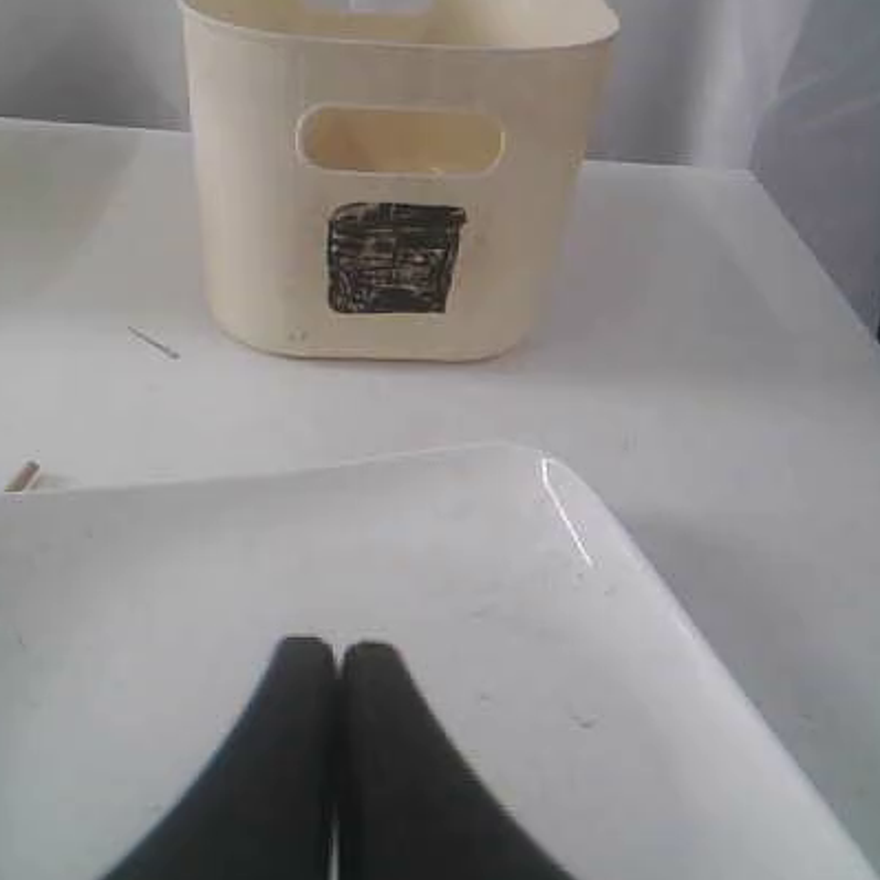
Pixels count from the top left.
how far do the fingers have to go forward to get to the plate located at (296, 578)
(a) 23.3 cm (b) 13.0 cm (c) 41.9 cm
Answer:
a
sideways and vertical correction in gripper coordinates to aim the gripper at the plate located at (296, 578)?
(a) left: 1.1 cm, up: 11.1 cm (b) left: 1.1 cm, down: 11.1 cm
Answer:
b
